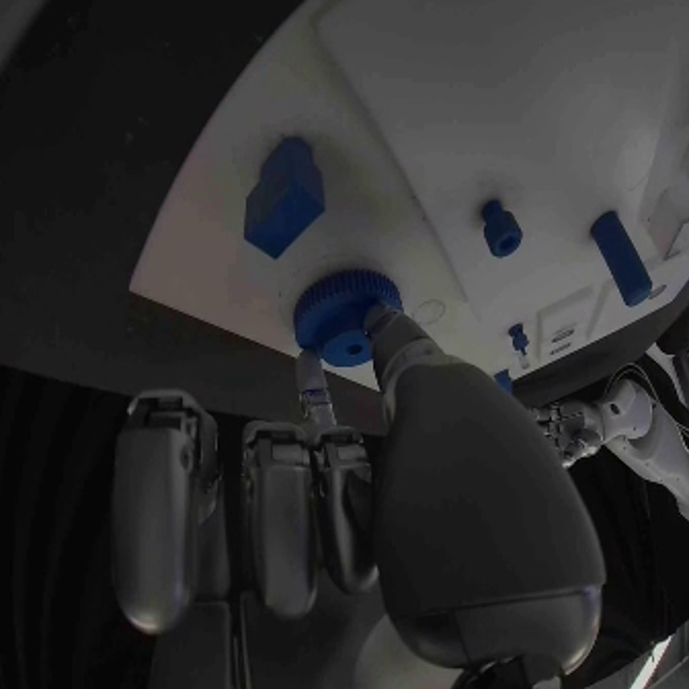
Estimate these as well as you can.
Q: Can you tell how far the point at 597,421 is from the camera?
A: In camera coordinates, the point at 597,421 has a depth of 12.6 in.
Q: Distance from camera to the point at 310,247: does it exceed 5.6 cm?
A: Yes
